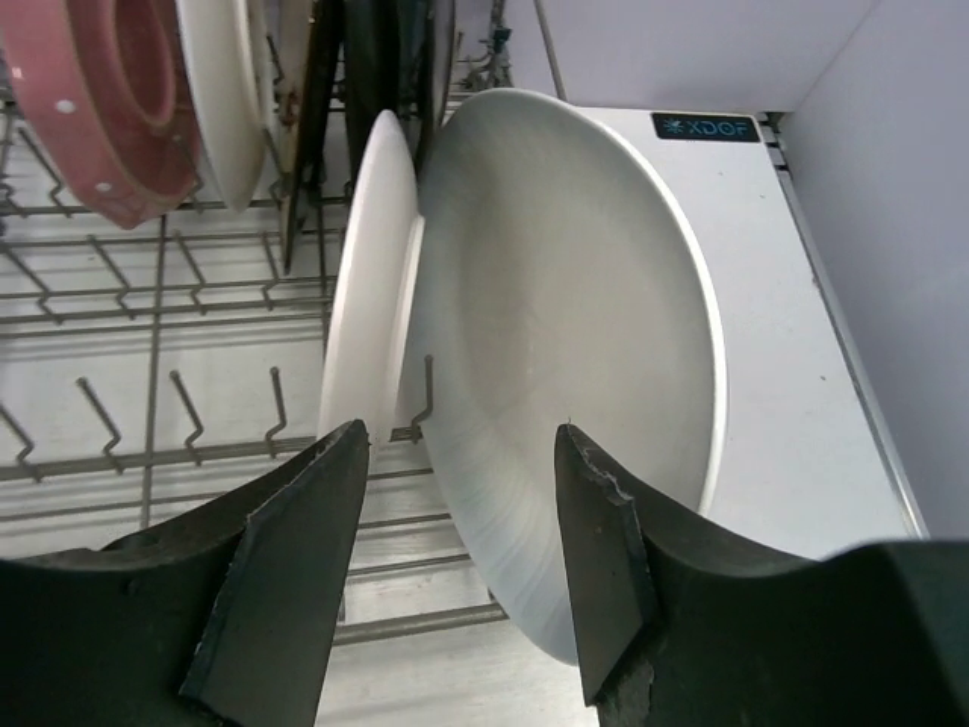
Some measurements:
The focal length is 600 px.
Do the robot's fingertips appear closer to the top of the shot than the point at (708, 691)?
Yes.
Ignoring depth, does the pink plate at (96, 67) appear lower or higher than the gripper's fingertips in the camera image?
The pink plate at (96, 67) is higher in the camera image.
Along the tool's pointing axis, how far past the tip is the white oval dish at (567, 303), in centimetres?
9.3 cm or so.
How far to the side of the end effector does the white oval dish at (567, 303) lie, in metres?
0.039 m right to line up with the white oval dish at (567, 303).
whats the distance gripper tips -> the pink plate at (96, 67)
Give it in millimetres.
289 mm away.
